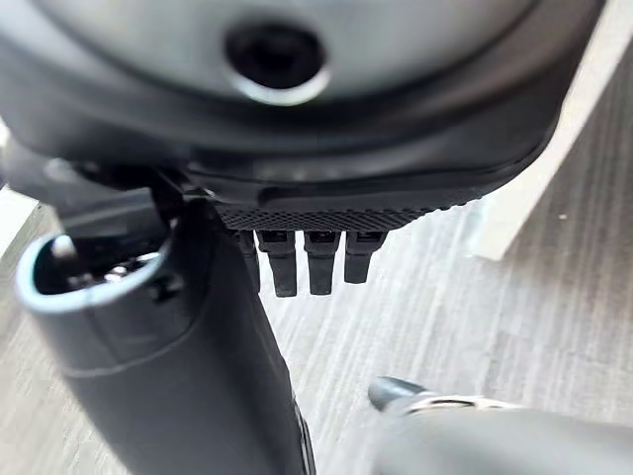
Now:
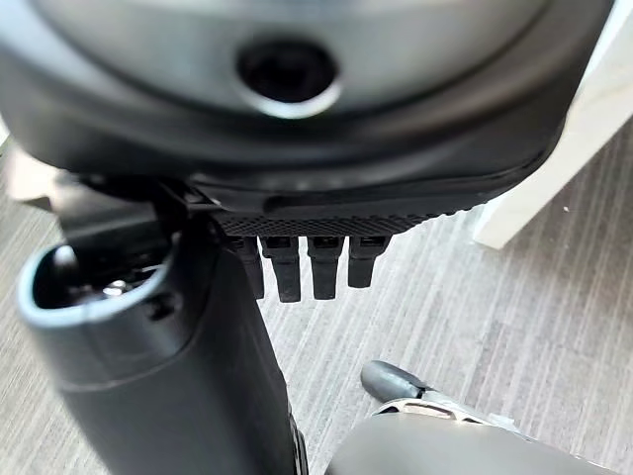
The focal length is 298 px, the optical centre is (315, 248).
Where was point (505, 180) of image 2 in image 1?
on the gripper
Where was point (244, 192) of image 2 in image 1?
on the gripper
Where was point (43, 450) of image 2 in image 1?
out of view
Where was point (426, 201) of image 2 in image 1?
on the gripper
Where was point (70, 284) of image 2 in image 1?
on the gripper
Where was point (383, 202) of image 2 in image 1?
on the gripper
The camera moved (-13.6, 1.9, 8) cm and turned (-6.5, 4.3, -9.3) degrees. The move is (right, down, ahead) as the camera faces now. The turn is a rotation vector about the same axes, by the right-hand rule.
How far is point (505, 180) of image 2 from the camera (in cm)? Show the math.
Match in image 1: it moves with the camera, so can't triangulate
Depth by eye ≈ 6.5 cm
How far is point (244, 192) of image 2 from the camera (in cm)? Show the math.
Match in image 1: it moves with the camera, so can't triangulate
Depth by eye ≈ 6.3 cm
